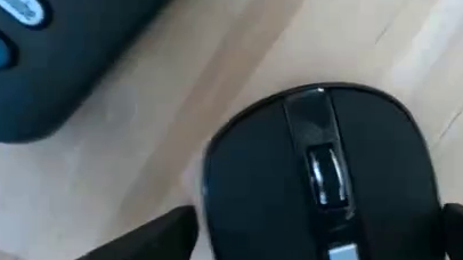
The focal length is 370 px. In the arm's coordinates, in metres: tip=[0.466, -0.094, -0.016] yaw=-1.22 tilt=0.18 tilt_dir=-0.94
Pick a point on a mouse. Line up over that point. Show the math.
Mouse: pixel (321, 214)
Going straight down, the gripper lands at: (316, 226)
Offset right in the picture ≈ -0.004 m
Offset up in the picture ≈ 0.013 m
Picture right, in the arm's axes = (cos(yaw), sin(yaw)) = (cos(-1.22), sin(-1.22)) = (0.344, -0.939)
Picture up, in the arm's axes = (-sin(yaw), cos(yaw)) = (0.939, 0.344)
Move = offset right * picture right + offset up * picture up = -0.004 * (0.344, -0.939) + 0.013 * (0.939, 0.344) = (0.011, 0.008) m
New position = tip + move = (0.466, -0.094) + (0.011, 0.008) = (0.477, -0.086) m
Distance to move = sqrt(0.011^2 + 0.008^2) = 0.014 m
Lined up before the move (within 0.02 m)? 0.014 < 0.02, so yes
